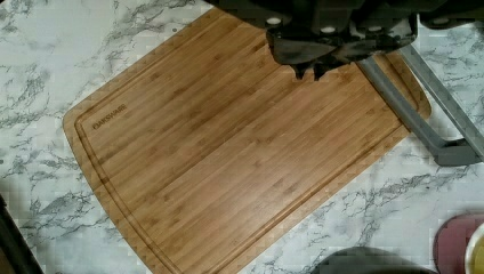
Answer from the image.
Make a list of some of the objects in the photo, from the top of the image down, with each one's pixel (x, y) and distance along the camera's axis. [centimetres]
- wooden cutting board: [207, 150]; 44.9 cm
- gray plastic handle: [469, 150]; 39.0 cm
- black object: [13, 244]; 39.4 cm

